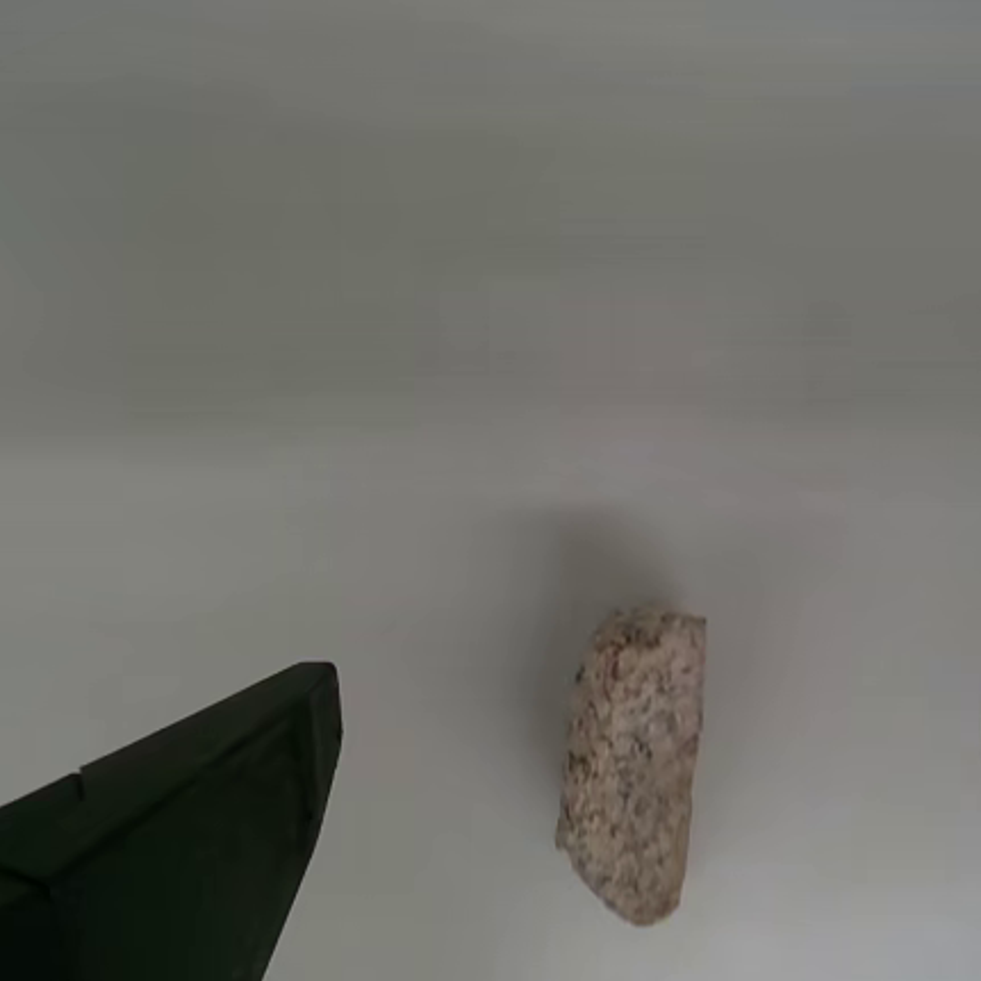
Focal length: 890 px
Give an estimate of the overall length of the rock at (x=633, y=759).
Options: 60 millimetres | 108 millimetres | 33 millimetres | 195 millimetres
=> 60 millimetres
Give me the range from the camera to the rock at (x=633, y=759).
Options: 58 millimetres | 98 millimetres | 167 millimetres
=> 167 millimetres
